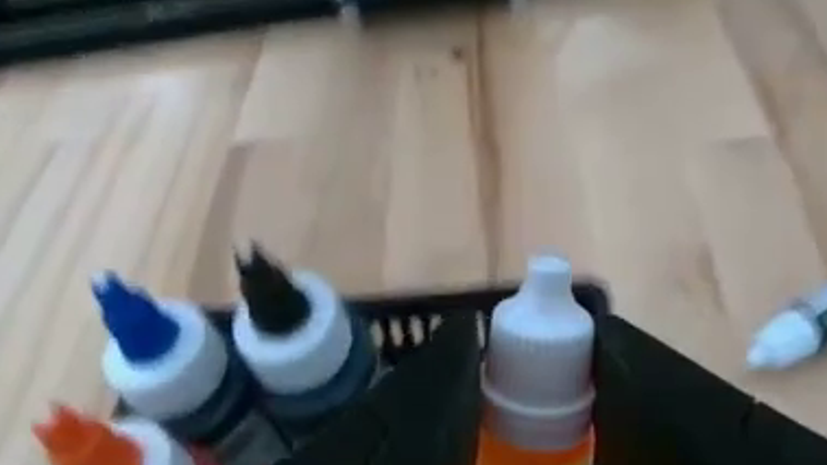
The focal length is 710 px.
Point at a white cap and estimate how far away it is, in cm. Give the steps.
Position in the image: (295, 361)
Endpoints: (247, 363), (344, 310)
Size in the image = √((344 - 247)² + (363 - 310)²) = 111 px
Real size ≈ 2.7 cm
Depth = focal length × real size / size in the image = 710 × 2.7 / 111 = 17.3 cm
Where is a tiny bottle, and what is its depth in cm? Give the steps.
Position in the image: (173, 374)
Endpoints: (137, 411), (223, 341)
Size in the image = √((223 - 137)² + (411 - 341)²) = 111 px
Real size ≈ 2.6 cm
Depth = focal length × real size / size in the image = 710 × 2.6 / 111 = 16.6 cm
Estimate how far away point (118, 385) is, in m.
0.168
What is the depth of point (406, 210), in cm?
33.5
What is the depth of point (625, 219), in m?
0.311
